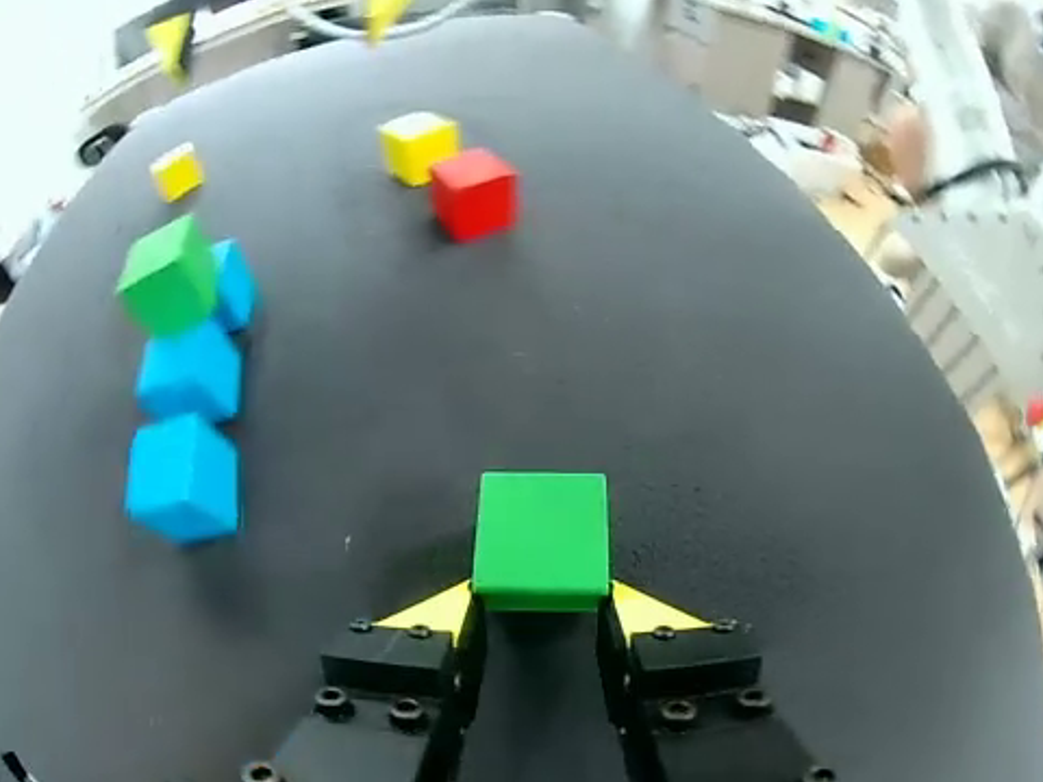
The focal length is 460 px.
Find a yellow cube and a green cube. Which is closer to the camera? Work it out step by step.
Yellow cube: at (420, 137), depth ≈ 20.0 cm
Green cube: at (542, 522), depth ≈ 10.5 cm
Comparison: 10.5 < 20.0
Closer to the camera: green cube
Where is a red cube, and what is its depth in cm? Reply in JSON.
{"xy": [472, 185], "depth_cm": 17.4}
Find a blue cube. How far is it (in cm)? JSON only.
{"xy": [183, 463], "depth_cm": 10.8}
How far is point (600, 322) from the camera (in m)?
0.18
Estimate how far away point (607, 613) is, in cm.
9.6
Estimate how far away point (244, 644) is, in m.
0.11
